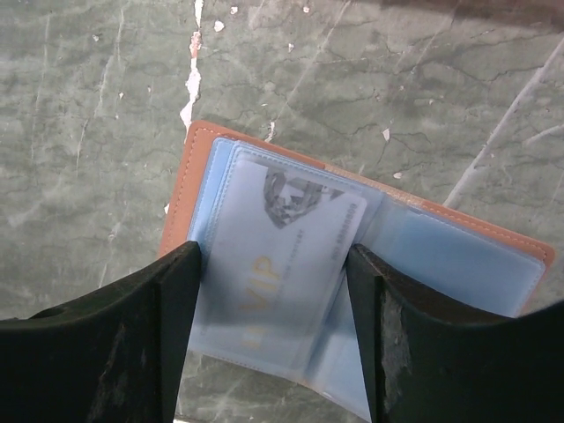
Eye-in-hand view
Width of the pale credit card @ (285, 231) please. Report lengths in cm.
~5.7 cm.
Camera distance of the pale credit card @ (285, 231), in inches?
~5.4 in.
